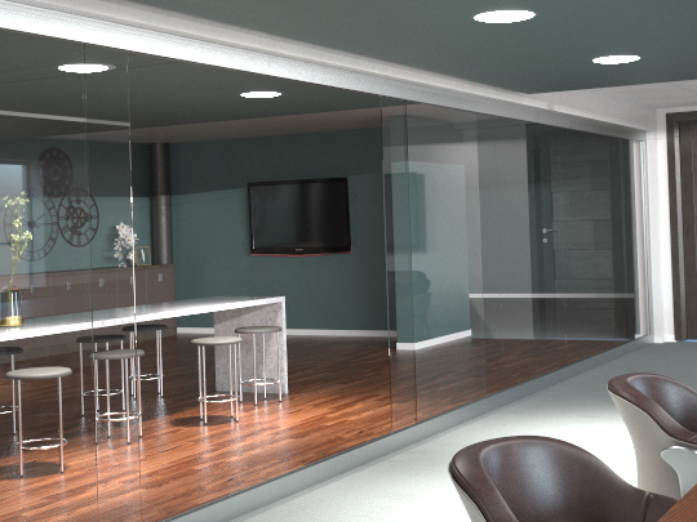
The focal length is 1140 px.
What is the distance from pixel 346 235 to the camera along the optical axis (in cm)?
1225

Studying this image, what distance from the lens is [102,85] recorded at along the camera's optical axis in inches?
164

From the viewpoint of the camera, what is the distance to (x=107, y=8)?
4.04m

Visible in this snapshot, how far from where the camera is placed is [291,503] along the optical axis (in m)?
5.03

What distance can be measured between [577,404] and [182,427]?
249 centimetres

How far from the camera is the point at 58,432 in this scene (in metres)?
3.96

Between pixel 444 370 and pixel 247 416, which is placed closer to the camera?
pixel 444 370

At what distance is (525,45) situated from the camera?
544 centimetres

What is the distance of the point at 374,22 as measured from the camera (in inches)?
185

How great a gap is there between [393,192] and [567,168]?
9.46 ft

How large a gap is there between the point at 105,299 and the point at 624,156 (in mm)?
6758

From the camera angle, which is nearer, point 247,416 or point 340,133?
point 247,416

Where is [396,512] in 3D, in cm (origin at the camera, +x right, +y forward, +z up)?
(20, 480, -104)

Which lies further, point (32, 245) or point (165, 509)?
point (165, 509)

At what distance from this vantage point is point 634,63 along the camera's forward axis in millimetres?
6208

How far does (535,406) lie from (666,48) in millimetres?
2623

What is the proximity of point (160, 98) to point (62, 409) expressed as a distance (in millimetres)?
3565

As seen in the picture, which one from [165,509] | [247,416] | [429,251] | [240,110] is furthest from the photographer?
[240,110]

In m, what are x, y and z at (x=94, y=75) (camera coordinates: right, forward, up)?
(-0.91, 4.13, 0.67)

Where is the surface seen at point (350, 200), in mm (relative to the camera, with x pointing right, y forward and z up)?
(22, 12311, 655)

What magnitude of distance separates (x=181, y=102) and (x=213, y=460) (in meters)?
2.54

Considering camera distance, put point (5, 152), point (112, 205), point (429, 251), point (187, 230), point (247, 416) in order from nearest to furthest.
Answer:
point (5, 152)
point (112, 205)
point (429, 251)
point (247, 416)
point (187, 230)

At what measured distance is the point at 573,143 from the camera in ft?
28.8
